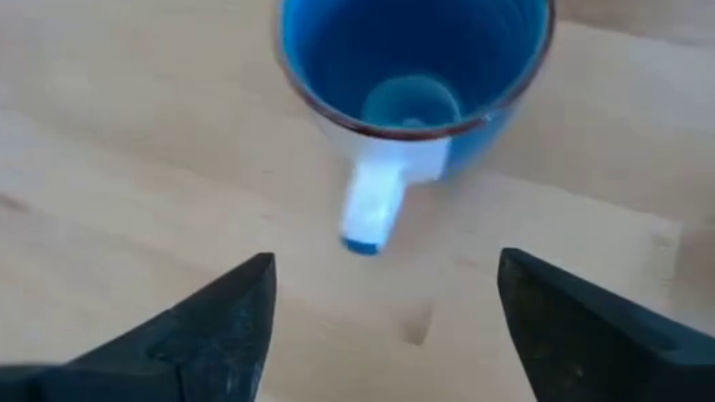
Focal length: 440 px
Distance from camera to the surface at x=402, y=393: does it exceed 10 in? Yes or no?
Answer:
No.
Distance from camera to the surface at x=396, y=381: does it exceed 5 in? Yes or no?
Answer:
Yes.
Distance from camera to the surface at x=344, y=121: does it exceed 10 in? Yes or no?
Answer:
No.
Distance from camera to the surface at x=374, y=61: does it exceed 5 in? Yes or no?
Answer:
Yes.
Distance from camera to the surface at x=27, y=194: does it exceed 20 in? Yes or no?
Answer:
No.
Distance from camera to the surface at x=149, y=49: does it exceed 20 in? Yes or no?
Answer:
No.
